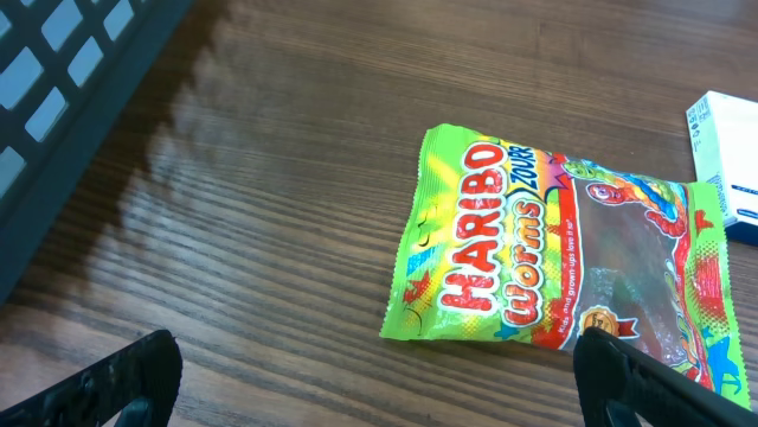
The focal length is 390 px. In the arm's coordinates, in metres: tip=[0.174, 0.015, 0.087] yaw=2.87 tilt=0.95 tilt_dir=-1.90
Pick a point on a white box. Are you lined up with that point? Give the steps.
White box: pixel (723, 116)
Where the gripper would land, going straight down: (360, 383)
Error right in the image ≈ 0.239 m
Error up in the image ≈ 0.166 m
Image right, in the arm's axes = (cos(yaw), sin(yaw)) = (cos(2.87), sin(2.87)) = (-0.963, 0.268)
Image up, in the arm's axes = (-sin(yaw), cos(yaw)) = (-0.268, -0.963)
Move = error right × image right + error up × image up = 0.239 × (-0.963, 0.268) + 0.166 × (-0.268, -0.963) = (-0.275, -0.096) m
New position = tip + move = (0.174, 0.015) + (-0.275, -0.096) = (-0.101, -0.081) m
Distance to move = √((-0.275)² + (-0.096)²) = 0.291 m
Lined up (within 0.02 m)? 0.291 ≥ 0.02, so no
